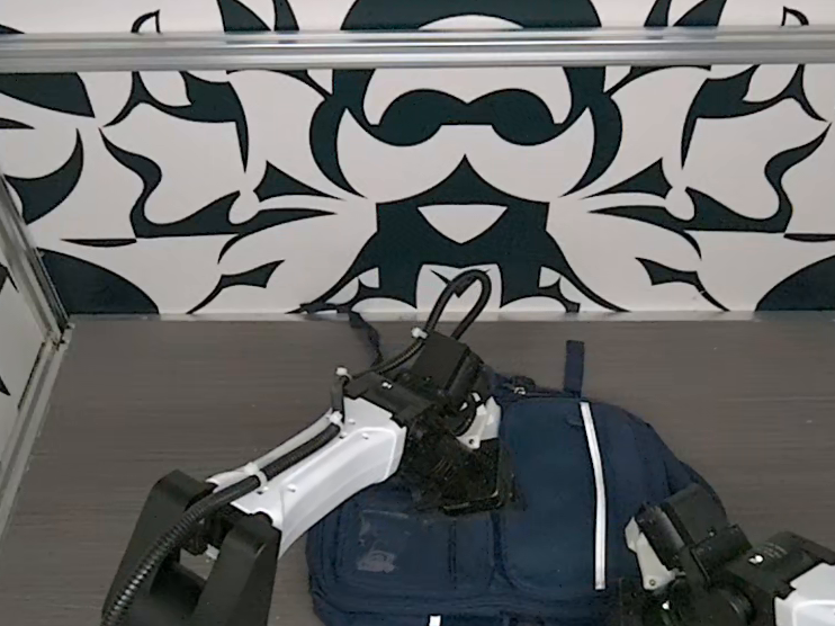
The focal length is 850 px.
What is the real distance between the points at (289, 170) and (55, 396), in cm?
45.5
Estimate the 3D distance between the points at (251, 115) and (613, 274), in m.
0.553
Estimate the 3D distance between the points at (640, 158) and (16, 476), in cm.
90.9
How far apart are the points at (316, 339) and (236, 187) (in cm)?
25.0
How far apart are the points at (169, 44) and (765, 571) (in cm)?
83.1
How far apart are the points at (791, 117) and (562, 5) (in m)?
0.331
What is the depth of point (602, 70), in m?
1.011
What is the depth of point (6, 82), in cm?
99.7
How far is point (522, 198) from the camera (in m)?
1.149
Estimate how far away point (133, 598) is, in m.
0.466
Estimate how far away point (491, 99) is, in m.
1.029
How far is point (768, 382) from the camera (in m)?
1.216
